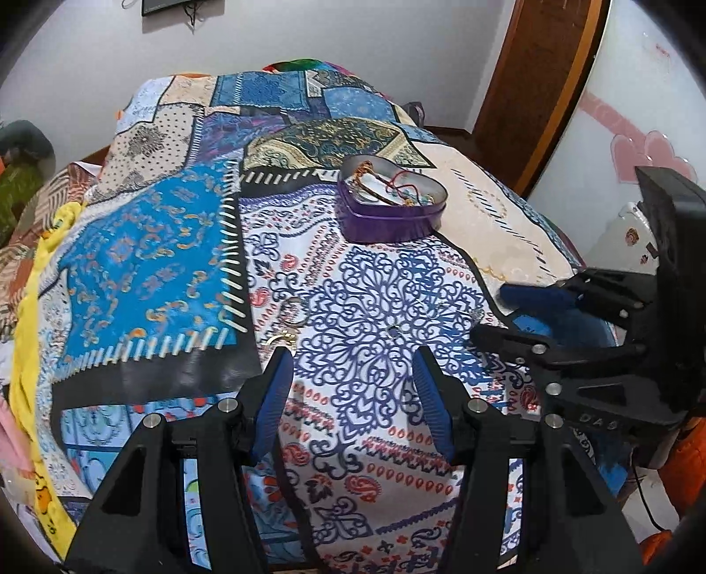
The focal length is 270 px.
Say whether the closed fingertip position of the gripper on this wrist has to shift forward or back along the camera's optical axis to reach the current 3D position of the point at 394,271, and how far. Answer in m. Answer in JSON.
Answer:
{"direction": "forward", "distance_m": 0.061}

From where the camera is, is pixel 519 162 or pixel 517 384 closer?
pixel 517 384

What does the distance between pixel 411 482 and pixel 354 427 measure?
0.044 m

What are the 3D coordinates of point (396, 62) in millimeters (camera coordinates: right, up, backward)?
(266, 1398, -1263)

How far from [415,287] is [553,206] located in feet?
4.072

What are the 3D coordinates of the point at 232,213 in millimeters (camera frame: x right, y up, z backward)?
(-108, 64, -221)

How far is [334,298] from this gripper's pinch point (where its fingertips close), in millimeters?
62

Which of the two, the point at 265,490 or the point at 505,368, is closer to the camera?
the point at 265,490

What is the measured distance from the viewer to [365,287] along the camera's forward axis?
0.608 ft

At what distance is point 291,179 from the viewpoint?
0.261 m

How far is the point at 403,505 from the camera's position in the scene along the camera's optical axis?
97mm

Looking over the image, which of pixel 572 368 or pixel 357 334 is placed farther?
pixel 357 334

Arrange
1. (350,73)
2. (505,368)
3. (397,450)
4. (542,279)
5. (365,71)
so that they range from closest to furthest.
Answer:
(397,450)
(505,368)
(542,279)
(350,73)
(365,71)

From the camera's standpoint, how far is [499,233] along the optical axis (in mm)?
253

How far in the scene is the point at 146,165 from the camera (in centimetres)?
36.2

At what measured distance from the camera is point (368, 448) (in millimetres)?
121

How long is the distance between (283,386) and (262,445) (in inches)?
1.36

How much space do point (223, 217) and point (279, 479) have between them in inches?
8.09

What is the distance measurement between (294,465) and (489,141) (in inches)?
91.48

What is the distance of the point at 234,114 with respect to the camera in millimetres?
471

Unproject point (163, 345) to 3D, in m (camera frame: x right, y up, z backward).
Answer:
(-0.120, -0.038, -0.138)

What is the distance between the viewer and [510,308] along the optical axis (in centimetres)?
17.8

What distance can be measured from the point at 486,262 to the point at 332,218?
133mm

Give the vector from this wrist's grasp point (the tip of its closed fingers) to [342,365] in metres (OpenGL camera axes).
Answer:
(-0.007, -0.013, -0.027)

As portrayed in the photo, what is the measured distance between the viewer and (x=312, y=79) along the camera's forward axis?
1.992 feet

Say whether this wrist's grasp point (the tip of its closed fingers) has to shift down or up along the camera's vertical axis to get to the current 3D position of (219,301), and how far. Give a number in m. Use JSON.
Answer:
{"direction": "up", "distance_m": 0.024}

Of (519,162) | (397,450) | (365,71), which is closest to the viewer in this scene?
(397,450)
